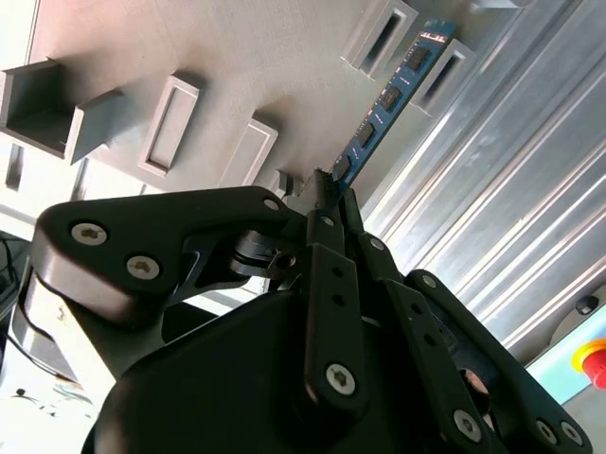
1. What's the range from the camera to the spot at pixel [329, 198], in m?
0.145
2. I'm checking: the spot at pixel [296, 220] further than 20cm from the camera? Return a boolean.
False
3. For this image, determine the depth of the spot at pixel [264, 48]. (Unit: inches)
7.8
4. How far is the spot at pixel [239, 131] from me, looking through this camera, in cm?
22.0
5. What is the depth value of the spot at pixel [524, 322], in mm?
309
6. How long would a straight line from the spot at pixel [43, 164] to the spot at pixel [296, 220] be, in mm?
204
